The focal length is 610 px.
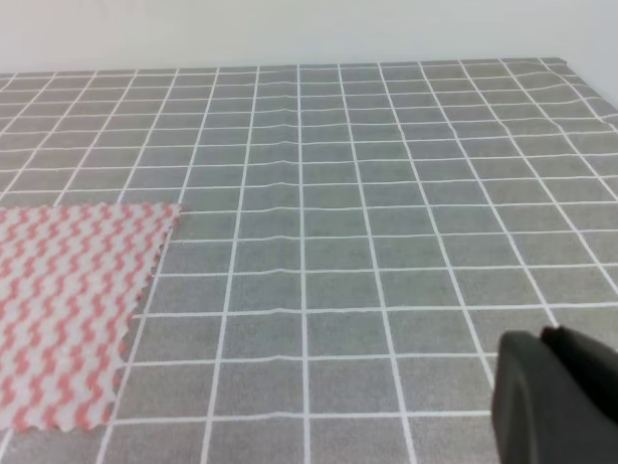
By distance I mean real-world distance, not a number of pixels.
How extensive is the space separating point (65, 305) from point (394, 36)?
0.506 m

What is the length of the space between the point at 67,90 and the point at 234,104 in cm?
19.0

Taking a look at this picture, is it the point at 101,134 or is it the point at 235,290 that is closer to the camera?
the point at 235,290

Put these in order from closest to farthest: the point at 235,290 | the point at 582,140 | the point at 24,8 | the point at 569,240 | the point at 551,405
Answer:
the point at 551,405
the point at 235,290
the point at 569,240
the point at 582,140
the point at 24,8

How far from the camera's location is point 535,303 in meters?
0.366

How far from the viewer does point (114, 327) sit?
0.350 metres

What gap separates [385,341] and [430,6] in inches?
19.24

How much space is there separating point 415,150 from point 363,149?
0.045 m

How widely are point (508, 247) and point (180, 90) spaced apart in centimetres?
40.4

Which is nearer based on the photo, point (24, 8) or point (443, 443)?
point (443, 443)

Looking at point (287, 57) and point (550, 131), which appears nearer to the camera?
point (550, 131)

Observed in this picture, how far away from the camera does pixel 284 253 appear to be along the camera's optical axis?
412mm

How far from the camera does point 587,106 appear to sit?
24.10 inches

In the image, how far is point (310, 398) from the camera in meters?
0.306

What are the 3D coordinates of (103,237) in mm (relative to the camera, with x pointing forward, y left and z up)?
(428, 145, -4)

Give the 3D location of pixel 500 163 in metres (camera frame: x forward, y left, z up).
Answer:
(0.515, -0.160, 0.057)

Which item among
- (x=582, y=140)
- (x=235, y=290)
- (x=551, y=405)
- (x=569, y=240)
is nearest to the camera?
(x=551, y=405)

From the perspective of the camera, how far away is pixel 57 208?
0.462 meters

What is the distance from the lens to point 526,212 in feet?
1.477

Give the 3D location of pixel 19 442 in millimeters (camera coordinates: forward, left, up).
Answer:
(285, 136, -99)

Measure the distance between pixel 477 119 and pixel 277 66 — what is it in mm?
252

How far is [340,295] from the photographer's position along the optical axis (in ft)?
1.225

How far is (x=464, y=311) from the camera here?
360 millimetres
